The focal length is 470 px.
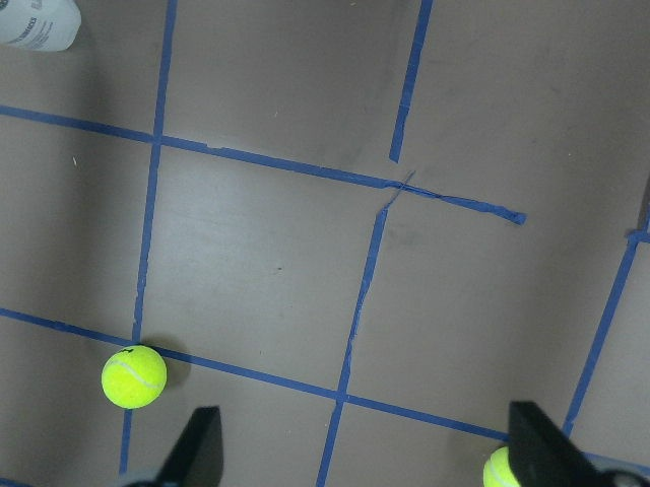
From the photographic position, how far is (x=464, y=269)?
46.4 centimetres

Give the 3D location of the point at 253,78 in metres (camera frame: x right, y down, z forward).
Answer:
(-0.071, -0.163, 0.460)

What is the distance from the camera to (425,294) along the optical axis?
1.554 feet

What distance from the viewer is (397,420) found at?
19.71 inches

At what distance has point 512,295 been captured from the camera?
462 millimetres

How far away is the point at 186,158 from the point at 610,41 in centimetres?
41.0

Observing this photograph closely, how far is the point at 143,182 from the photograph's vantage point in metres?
0.494

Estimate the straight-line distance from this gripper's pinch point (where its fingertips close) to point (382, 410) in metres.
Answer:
0.364

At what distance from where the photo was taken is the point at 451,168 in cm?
44.9

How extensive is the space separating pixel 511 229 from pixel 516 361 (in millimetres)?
134

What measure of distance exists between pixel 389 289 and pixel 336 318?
63 mm

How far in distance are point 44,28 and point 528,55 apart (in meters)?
0.442

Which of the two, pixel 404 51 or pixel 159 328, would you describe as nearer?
pixel 404 51

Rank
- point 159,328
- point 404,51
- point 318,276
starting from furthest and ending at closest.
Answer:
point 159,328 → point 318,276 → point 404,51

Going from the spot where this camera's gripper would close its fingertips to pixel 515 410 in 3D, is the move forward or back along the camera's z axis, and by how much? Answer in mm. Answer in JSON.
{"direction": "back", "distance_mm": 20}

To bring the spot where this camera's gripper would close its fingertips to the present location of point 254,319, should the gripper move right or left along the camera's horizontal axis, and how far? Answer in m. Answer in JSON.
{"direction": "left", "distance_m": 0.089}

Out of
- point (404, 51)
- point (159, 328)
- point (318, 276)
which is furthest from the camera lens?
point (159, 328)

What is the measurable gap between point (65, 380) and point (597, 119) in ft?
2.055

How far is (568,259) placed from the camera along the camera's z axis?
0.449 metres

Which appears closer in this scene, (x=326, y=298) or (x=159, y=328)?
(x=326, y=298)

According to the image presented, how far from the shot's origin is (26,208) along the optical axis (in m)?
0.518

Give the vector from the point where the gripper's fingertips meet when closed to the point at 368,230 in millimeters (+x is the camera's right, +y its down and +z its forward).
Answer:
(30, -72, 310)

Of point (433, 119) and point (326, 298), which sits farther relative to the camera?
point (326, 298)

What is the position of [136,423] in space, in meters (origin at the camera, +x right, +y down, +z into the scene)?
(-0.220, 0.207, 0.546)

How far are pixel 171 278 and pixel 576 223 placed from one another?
1.350 feet

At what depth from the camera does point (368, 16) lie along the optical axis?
0.436 meters

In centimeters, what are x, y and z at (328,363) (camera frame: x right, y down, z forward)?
(0.2, 12.6, 50.1)
